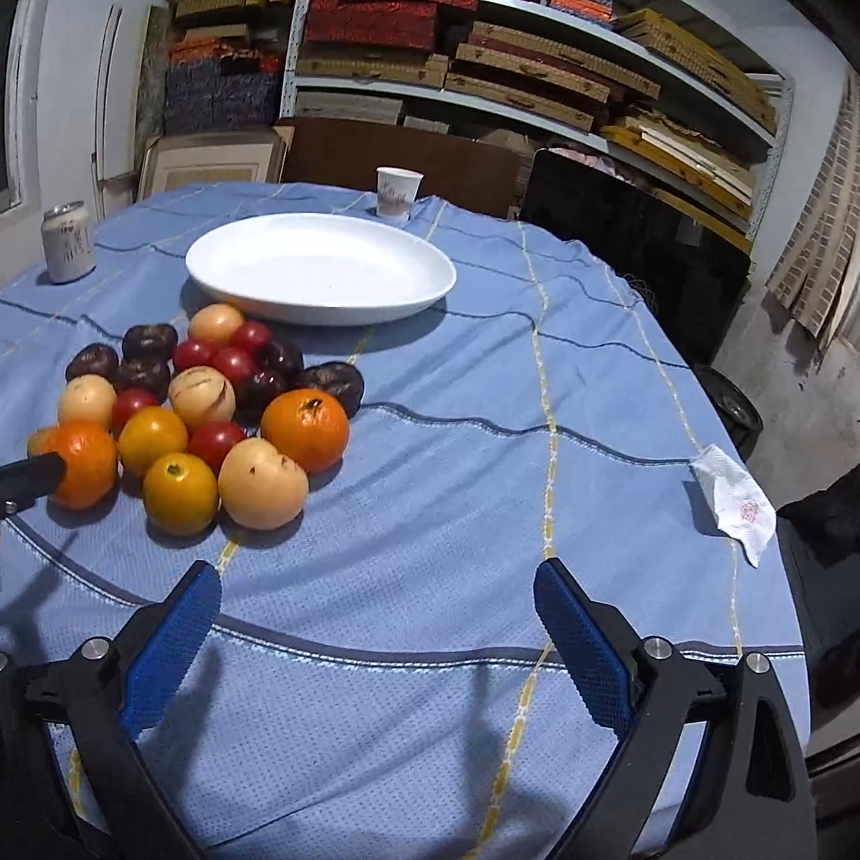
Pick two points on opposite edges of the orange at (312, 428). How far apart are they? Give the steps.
Real size ≈ 4.4 cm
Edge pixels: (274, 399), (343, 452)
Size in pixels = √((343 - 274)² + (452 - 399)²) = 87 px
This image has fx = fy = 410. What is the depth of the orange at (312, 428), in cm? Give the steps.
Depth = focal length × real size / size in pixels = 410 × 4.4 / 87 = 20.7 cm
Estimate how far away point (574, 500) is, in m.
0.224
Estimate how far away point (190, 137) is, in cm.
113.8
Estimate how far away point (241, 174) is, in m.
1.190
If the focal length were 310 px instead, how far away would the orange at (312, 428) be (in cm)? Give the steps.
Depth = focal length × real size / size in pixels = 310 × 4.4 / 87 = 15.7 cm
